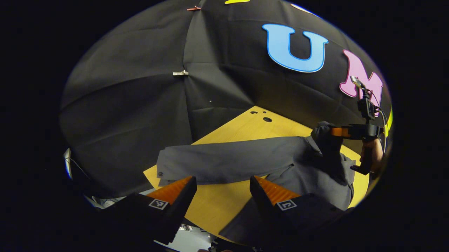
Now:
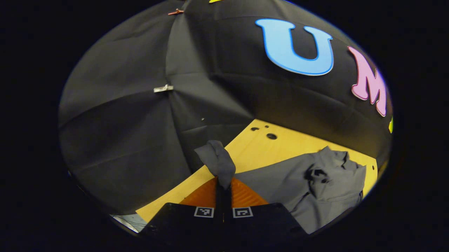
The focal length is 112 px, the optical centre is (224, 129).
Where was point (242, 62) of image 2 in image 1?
[248, 58]
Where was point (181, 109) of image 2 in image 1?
[193, 92]
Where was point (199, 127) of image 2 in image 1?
[206, 108]
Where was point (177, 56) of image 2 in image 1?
[194, 48]
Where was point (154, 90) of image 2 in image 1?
[173, 73]
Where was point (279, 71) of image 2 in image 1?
[277, 67]
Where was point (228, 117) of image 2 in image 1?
[232, 102]
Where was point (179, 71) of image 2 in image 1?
[195, 61]
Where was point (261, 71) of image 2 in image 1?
[263, 66]
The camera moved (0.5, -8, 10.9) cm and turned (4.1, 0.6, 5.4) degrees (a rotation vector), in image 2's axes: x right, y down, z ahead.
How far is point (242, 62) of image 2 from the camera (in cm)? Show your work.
Same point in image 1: (248, 58)
Lens distortion: too large to triangulate
Depth ≈ 41.8 cm
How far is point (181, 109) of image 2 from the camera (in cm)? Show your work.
Same point in image 1: (193, 92)
Lens distortion: too large to triangulate
Depth ≈ 57.6 cm
